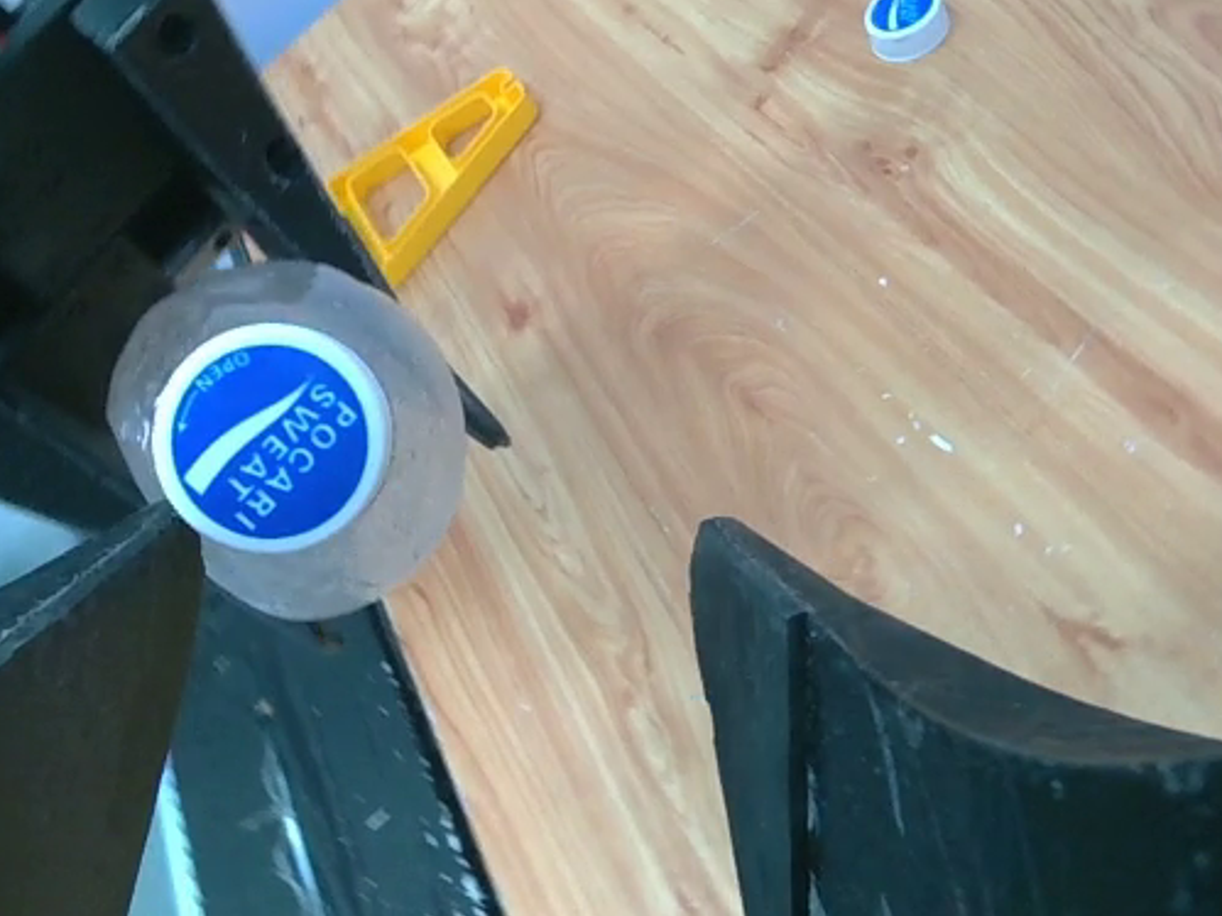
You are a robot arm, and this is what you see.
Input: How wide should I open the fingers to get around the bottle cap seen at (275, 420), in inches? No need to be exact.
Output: Maybe 1 inch.
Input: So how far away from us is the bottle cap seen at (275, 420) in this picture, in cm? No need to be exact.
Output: Around 13 centimetres.
